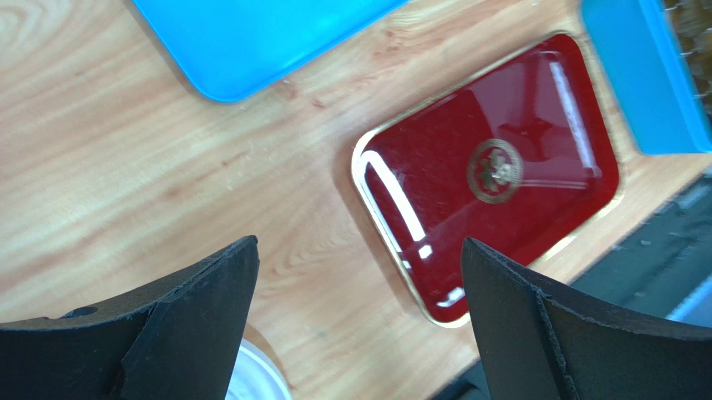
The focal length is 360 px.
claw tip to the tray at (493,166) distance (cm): 20.2
